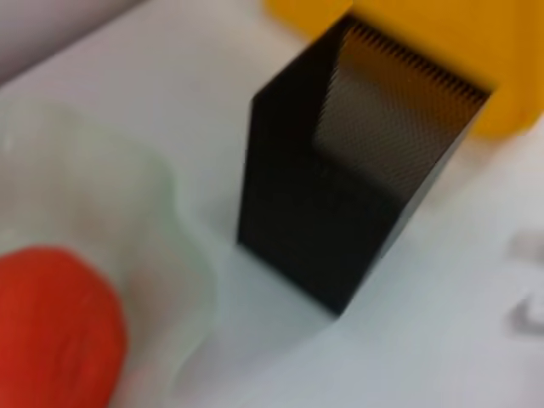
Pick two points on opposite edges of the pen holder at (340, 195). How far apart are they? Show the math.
True size ≈ 12.8 cm
Edge pixels: (261, 260), (408, 45)
Size in the image = √((408 − 261)² + (260 − 45)²) = 260 px
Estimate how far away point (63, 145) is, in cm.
26.2
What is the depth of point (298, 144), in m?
0.202
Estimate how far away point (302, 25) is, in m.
0.363
